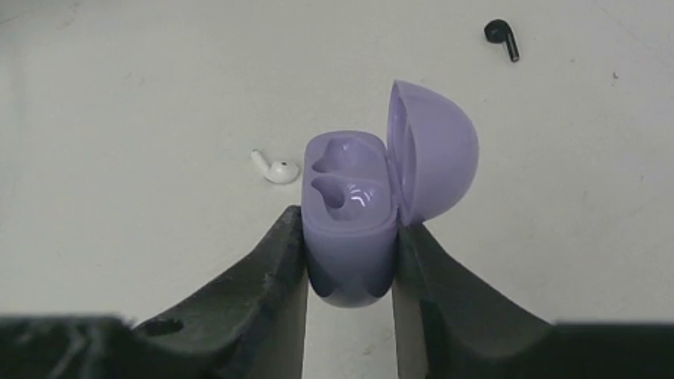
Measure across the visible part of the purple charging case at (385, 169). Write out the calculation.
Real size ≈ 4.9 cm
Edges: (308, 265), (444, 97)
Size in the image = √((444 - 308)² + (265 - 97)²) = 216 px
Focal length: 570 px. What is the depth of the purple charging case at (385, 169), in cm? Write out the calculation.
Depth = focal length × real size / size in the image = 570 × 4.9 / 216 = 12.9 cm
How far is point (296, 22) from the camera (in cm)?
40.2
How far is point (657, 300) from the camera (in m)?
0.28
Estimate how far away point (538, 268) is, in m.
0.30
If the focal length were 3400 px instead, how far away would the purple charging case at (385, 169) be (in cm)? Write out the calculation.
Depth = focal length × real size / size in the image = 3400 × 4.9 / 216 = 77.1 cm
